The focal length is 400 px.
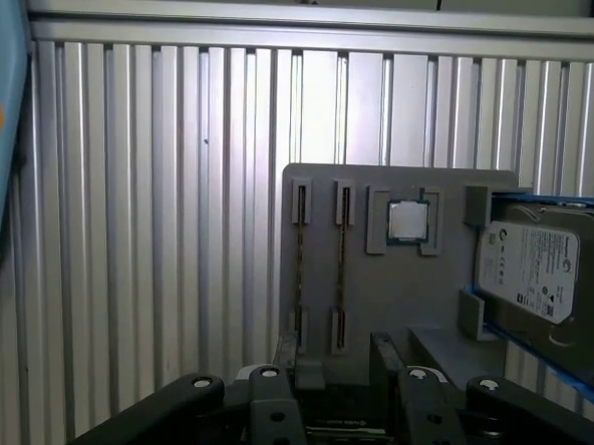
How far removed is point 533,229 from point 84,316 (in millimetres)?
369

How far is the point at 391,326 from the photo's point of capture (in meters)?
0.351

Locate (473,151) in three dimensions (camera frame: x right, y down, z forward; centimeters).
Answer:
(15.6, -6.3, 34.6)

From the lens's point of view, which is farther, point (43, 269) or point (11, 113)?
point (43, 269)

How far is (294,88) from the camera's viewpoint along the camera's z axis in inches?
13.36

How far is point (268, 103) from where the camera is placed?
340mm

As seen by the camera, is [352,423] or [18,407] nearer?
[352,423]

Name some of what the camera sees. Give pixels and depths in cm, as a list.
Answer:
- ribbed metal counter [135,227]: 34.8 cm
- square silver processor chip [406,220]: 33.1 cm
- grey holder [386,308]: 34.9 cm
- silver hard drive [543,278]: 25.4 cm
- ram [342,267]: 34.2 cm

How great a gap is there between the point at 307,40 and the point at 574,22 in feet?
0.763

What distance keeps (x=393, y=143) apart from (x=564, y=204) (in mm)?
144

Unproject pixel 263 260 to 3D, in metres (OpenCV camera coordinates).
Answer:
(-0.029, 0.033, 0.352)

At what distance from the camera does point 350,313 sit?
34.9 centimetres

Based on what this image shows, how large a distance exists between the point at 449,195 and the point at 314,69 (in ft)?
0.522

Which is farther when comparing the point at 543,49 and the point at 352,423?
the point at 543,49

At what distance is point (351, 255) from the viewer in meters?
0.343

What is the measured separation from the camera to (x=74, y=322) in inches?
13.95

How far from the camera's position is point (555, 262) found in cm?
24.3

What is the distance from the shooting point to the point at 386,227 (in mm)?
335
